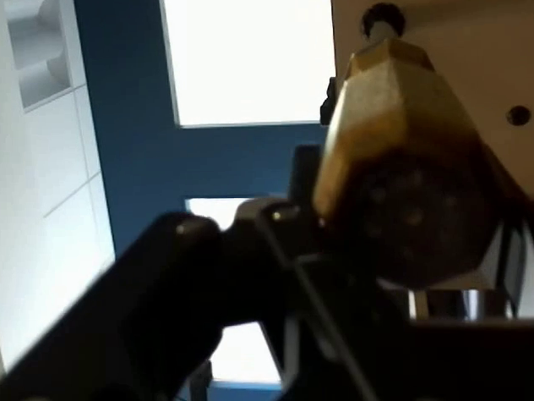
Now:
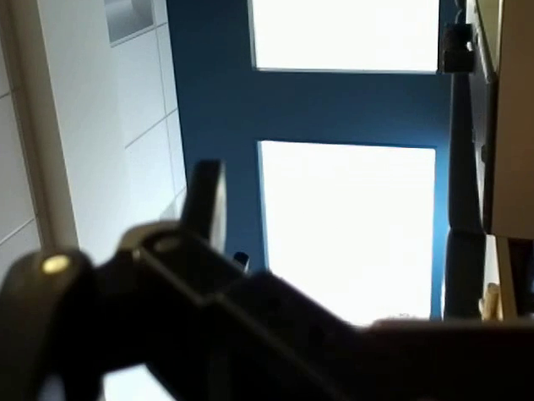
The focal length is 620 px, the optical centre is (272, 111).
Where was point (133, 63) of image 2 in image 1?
[51, 128]
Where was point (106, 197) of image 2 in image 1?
[24, 272]
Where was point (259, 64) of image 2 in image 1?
[182, 122]
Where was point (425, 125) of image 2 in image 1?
hidden
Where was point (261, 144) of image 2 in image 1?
[189, 202]
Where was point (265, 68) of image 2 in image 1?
[189, 125]
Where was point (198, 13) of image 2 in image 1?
[116, 73]
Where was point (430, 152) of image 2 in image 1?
hidden
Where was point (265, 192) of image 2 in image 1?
hidden
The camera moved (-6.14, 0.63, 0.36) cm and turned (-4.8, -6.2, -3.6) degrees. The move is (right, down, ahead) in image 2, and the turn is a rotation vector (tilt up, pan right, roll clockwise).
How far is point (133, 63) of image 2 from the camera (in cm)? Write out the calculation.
In image 1: (51, 128)
Lens distortion: small
Without the rotation = (51, 128) rotated by (4.8, 6.2, 3.6) degrees = (125, 65)
Disparity in x = 125 - 133 = -8 px, too small to triangulate
Estimated depth: about 400.0 cm
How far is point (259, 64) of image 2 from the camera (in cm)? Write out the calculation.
In image 1: (182, 122)
Lens distortion: small
Without the rotation = (182, 122) rotated by (4.8, 6.2, 3.6) degrees = (251, 67)
Disparity in x = 251 - 259 = -8 px, too small to triangulate
Estimated depth: about 438.2 cm
